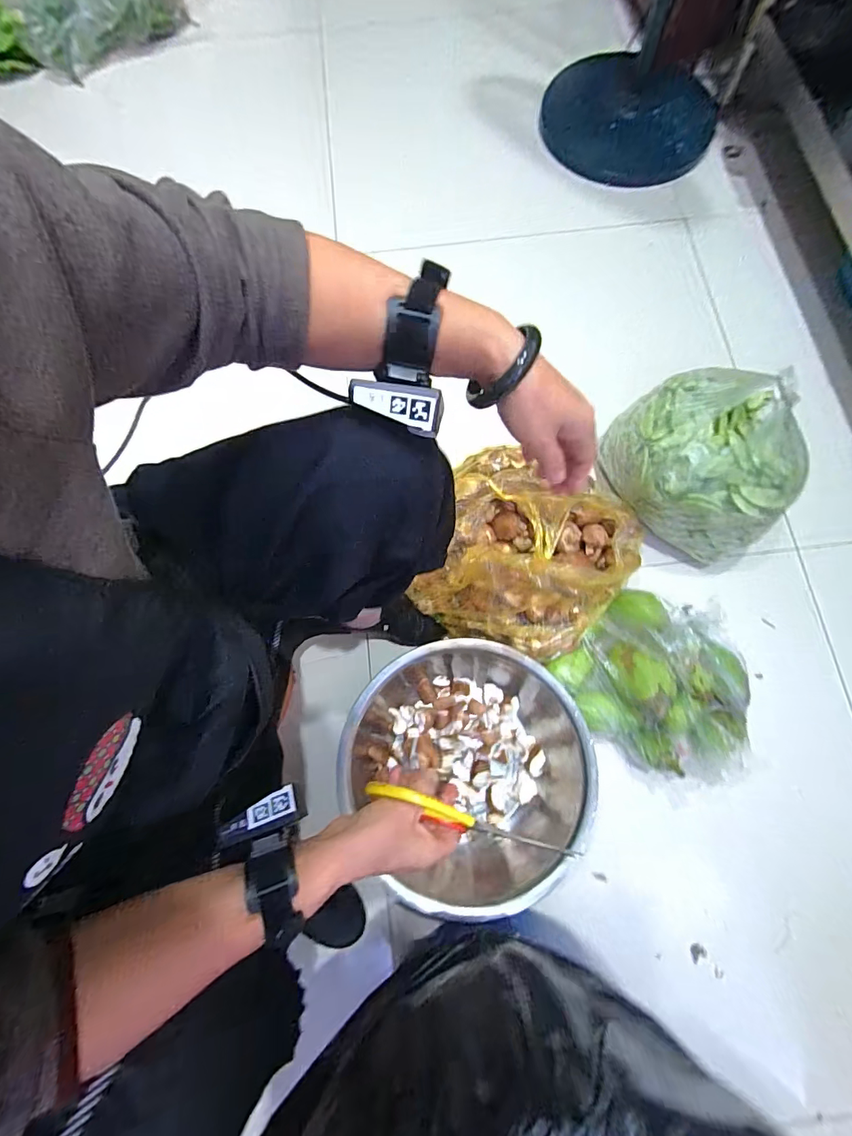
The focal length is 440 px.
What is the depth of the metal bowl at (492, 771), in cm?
67.5
